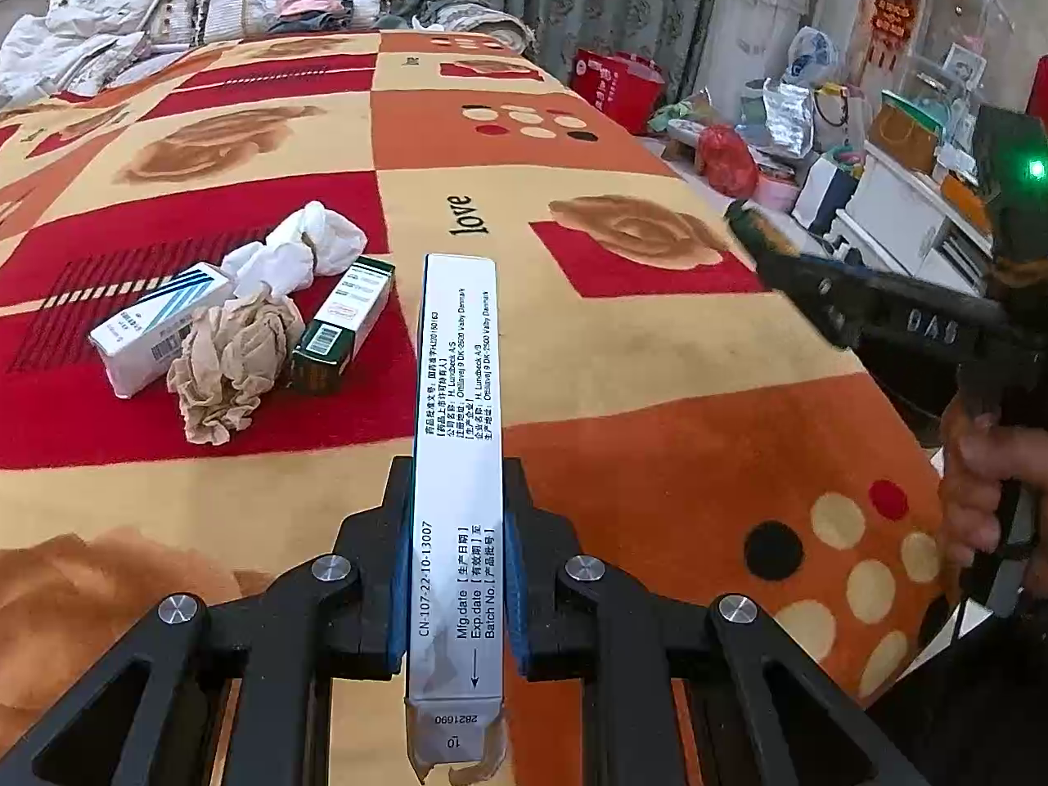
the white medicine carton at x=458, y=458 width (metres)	0.02
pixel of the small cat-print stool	Can't see any small cat-print stool
